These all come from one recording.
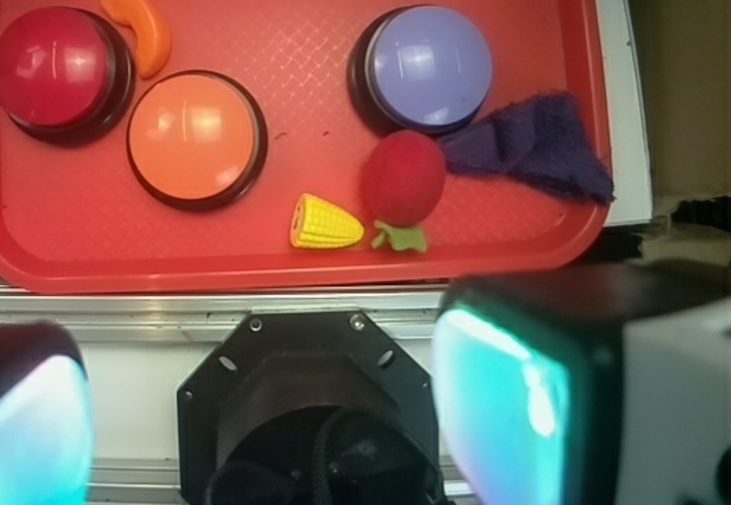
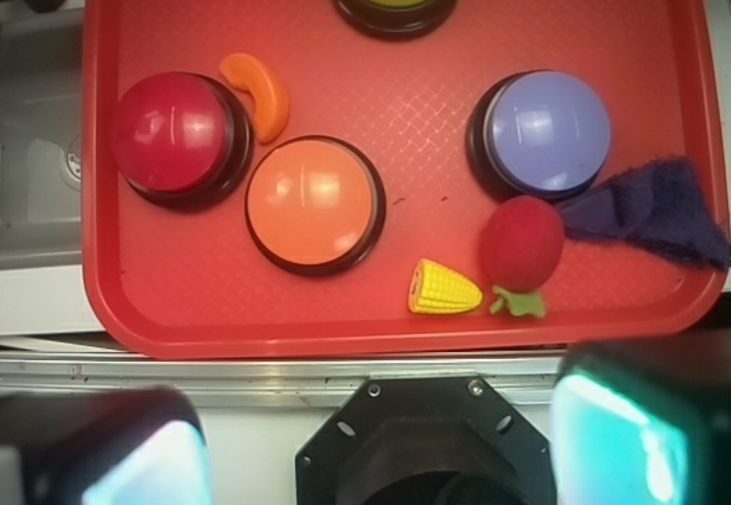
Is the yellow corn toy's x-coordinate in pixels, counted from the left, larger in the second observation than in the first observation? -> yes
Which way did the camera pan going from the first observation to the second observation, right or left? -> left
